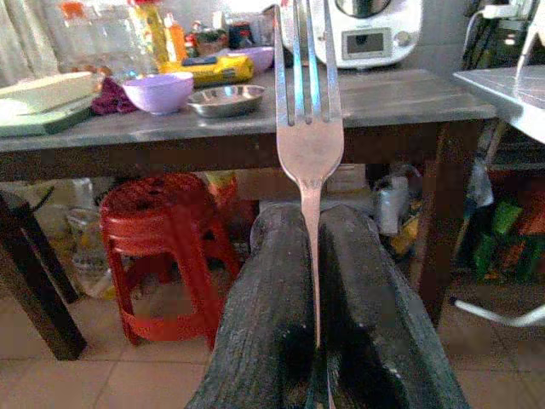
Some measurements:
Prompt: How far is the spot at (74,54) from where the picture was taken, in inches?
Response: about 47.0 in

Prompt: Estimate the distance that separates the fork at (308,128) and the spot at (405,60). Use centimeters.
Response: about 97.6 cm

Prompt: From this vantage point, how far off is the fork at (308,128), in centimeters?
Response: about 11.6 cm

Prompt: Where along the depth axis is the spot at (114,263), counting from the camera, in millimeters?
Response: about 940 mm

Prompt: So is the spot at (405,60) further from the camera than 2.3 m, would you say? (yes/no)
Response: no

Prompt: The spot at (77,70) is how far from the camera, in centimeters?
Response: about 108.5 cm

